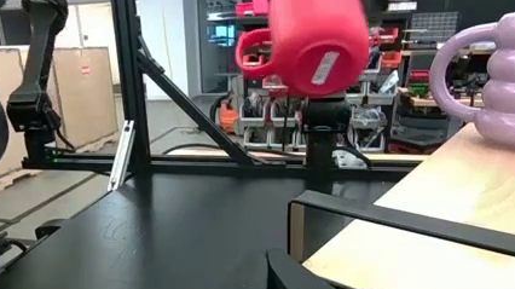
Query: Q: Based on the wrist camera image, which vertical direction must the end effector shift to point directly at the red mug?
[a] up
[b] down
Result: [a] up
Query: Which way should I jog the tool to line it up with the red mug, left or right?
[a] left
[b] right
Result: [b] right
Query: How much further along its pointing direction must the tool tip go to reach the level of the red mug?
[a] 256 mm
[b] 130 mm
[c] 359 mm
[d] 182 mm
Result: [a] 256 mm
